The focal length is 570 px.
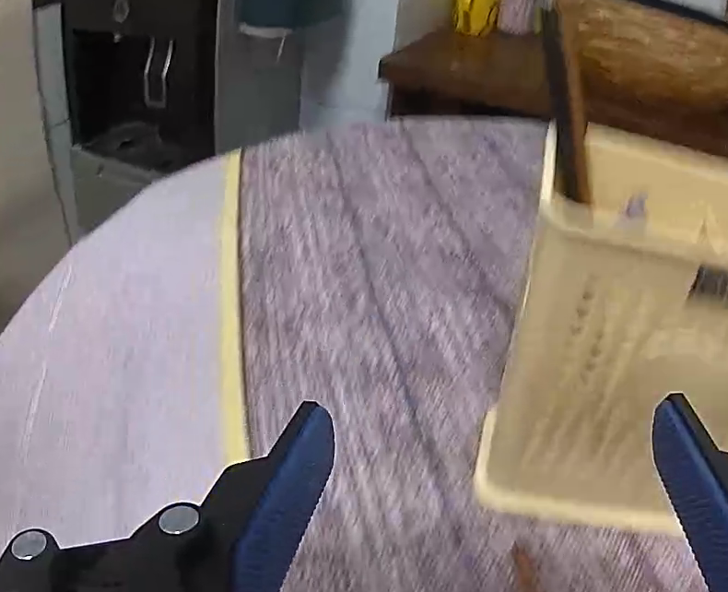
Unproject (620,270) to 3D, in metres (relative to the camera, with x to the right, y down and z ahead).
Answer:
(0.072, -0.007, 0.147)

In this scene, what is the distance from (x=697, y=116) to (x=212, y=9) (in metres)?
0.697

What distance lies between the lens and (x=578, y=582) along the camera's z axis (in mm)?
208

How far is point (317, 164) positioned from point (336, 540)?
336 mm

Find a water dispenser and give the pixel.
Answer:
(150, 27)

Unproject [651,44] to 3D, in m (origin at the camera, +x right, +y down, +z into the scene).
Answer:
(0.370, -0.337, 0.628)

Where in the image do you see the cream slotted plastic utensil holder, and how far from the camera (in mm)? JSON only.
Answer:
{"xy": [685, 338], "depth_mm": 154}

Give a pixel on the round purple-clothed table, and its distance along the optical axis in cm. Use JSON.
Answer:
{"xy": [397, 284], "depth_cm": 36.2}

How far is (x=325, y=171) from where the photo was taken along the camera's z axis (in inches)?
18.67

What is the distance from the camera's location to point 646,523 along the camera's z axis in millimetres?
224

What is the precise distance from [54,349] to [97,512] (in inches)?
4.44

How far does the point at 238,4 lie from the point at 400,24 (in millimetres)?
280

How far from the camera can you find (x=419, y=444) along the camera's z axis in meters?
0.267

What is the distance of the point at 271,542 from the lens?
0.276 feet

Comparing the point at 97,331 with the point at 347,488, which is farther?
the point at 97,331

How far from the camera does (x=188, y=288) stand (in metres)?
0.346

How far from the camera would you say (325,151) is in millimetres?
504

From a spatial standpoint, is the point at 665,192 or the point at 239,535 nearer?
the point at 239,535

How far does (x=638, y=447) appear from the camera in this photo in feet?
0.635

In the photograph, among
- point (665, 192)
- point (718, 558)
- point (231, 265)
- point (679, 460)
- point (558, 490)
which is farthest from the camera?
point (231, 265)
